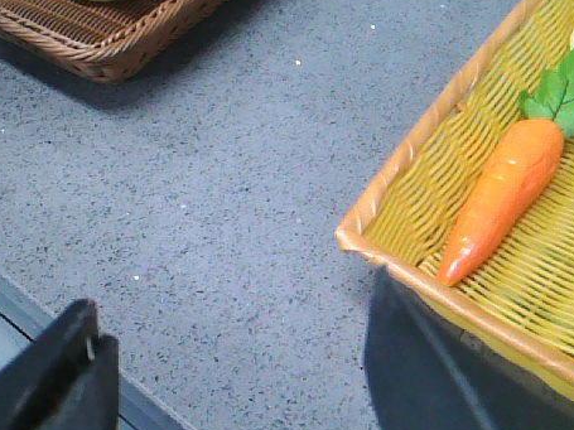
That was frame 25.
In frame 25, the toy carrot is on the right.
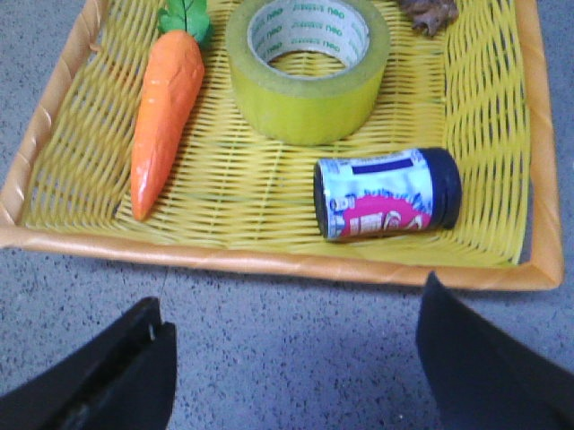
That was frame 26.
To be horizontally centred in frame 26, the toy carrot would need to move right.
